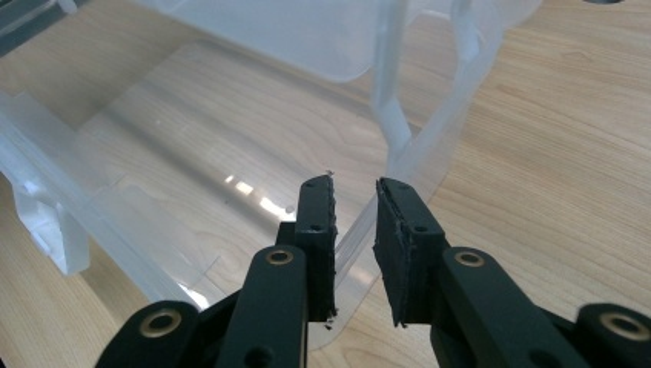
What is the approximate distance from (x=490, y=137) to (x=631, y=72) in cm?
12.1

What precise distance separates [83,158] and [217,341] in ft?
0.992

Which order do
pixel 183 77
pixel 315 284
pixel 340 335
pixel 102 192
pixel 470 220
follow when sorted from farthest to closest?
pixel 183 77 > pixel 102 192 > pixel 470 220 > pixel 340 335 > pixel 315 284

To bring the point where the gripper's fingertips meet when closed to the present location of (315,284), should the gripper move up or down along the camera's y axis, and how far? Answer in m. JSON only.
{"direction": "down", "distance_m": 0.017}

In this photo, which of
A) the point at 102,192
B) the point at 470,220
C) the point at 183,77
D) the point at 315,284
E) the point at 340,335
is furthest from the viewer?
the point at 183,77

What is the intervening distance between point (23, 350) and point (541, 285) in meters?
0.311

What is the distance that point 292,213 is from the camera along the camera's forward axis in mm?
228

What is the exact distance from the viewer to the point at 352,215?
221mm

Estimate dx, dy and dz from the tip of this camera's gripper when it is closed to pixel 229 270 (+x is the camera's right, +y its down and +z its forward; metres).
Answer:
(-0.070, 0.049, 0.101)

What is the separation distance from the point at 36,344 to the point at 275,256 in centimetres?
23.4

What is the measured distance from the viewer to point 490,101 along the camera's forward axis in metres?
0.254

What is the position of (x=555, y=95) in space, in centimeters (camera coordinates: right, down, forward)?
(17.2, -6.6, 24.7)

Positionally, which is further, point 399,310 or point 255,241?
point 255,241

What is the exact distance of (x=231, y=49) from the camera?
0.342m

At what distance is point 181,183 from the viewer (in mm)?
258

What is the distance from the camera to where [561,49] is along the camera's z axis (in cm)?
27.1

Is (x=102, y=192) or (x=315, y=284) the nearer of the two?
(x=315, y=284)

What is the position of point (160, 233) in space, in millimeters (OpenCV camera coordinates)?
(-117, 36, 237)

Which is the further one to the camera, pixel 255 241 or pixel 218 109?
pixel 218 109

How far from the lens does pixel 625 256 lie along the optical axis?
18.2 centimetres

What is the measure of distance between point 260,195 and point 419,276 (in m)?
0.178

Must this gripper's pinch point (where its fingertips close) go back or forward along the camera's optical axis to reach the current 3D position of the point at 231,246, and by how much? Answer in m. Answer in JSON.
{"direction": "forward", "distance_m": 0.110}

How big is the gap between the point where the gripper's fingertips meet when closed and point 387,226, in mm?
24

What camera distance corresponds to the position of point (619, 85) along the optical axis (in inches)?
9.58

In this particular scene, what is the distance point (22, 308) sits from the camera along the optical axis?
223 millimetres

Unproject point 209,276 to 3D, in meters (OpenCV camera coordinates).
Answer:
(-0.074, 0.060, 0.213)

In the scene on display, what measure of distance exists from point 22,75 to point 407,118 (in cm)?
43.8
